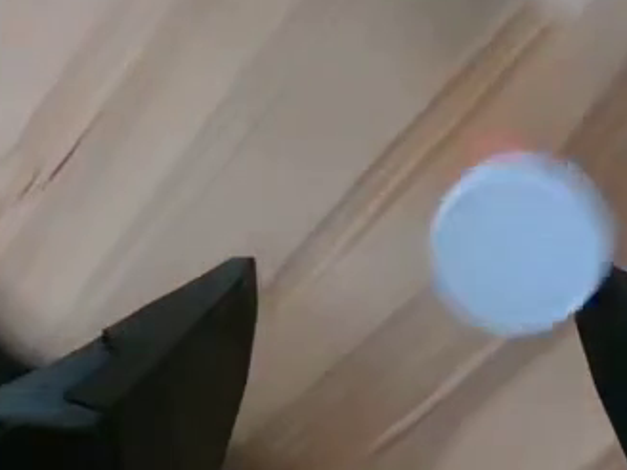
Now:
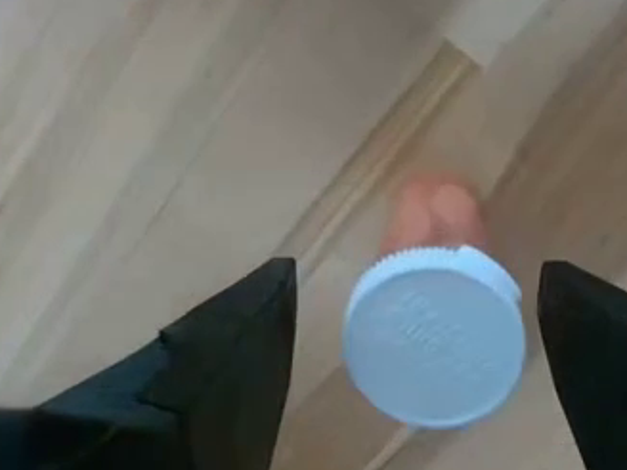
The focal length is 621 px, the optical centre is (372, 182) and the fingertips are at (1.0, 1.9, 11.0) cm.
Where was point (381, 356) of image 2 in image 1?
[471, 259]
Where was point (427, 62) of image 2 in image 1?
[513, 13]
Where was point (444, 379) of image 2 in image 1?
[535, 273]
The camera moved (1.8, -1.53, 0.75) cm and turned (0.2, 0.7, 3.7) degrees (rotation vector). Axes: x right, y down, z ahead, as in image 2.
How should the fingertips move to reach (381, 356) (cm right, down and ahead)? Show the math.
Same point in image 1: (471, 259)
Lens distortion: small
With the camera's turn undone = (471, 259) rotated by (-0.2, -0.7, -3.7) degrees = (468, 255)
Disparity in y = 255 - 356 = -101 px
Pixels from centre = 255 - 182 = 73 px
Depth = (focal length * move down - pixels from centre * move ahead) / disparity = (621 * (-1.53) - 73 * 0.75) / (-101) = (-950.13 - 54.75) / (-101) = -1004.88 / (-101) = 9.9 cm
Right of the camera = (x - centre x) * depth / focal length = (381 - 372) * 9.9 / 621 = 0.1 cm
Down from the camera = (y - centre y) * depth / focal length = (356 - 182) * 9.9 / 621 = 2.8 cm
Offset = (right, down, depth) - fingertips = (0.1, 2.8, 9.9) - (1.0, 1.9, 11.0) = (-0.9, 0.9, -1.1) cm
Would the fingertips close on that exact spot? yes
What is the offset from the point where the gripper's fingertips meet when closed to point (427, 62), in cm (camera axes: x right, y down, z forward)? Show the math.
Same point in image 1: (513, 13)
Lens distortion: small
With the camera's turn undone = (513, 13) rotated by (-0.2, -0.7, -3.7) degrees = (494, 7)
Disparity in x = 494 - 427 = 67 px
Pixels from centre = 494 - 372 = 122 px
Depth = (focal length * move right - pixels from centre * move ahead) / disparity = (621 * 1.8 - 122 * 0.75) / 67 = (1117.8 - 91.5) / 67 = 1026.3 / 67 = 15.3 cm
Right of the camera = (x - centre x) * depth / focal length = (427 - 372) * 15.3 / 621 = 1.4 cm
Down from the camera = (y - centre y) * depth / focal length = (62 - 182) * 15.3 / 621 = -3.0 cm
Offset = (right, down, depth) - fingertips = (1.4, -3.0, 15.3) - (1.0, 1.9, 11.0) = (0.4, -4.9, 4.3) cm
Would the fingertips close on that exact spot? no
